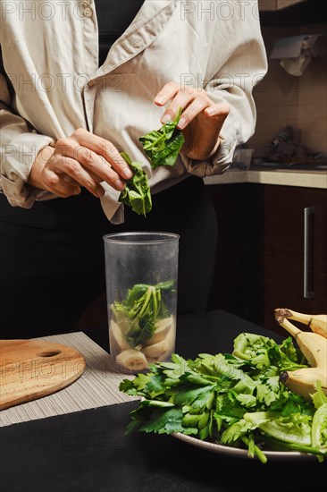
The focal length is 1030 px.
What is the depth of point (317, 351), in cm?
148.1
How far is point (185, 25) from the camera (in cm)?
210.2
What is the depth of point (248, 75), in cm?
216.8
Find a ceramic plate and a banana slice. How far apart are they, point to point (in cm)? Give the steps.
Ceramic plate: at (241, 452), depth ≈ 132.5 cm
Banana slice: at (160, 348), depth ≈ 168.8 cm
Offset in the image plane ≈ 14.3 cm
Depth offset = 168.8 − 132.5 = 36.3 cm
Distance = √(offset in the image plane² + depth offset²) = √(14.3² + 36.3²) = 39.0 cm
